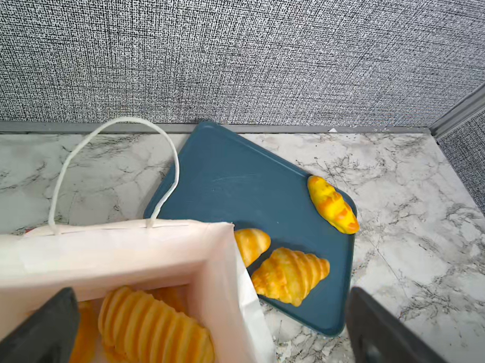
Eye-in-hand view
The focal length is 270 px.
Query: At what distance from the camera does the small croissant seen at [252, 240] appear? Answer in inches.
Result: 17.4 inches
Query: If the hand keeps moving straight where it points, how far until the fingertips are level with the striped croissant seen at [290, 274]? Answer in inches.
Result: 8.9 inches
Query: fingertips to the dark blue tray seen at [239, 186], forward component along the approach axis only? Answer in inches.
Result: 14.9 inches
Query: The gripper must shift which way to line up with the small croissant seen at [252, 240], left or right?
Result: Right
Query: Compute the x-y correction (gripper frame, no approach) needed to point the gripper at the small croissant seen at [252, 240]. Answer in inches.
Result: Right: 3.2 inches, then down: 9.5 inches
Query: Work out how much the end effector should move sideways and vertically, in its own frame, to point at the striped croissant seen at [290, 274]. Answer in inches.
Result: Right: 5.3 inches, then down: 10.5 inches
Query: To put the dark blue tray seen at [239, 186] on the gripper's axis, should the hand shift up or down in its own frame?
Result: Down
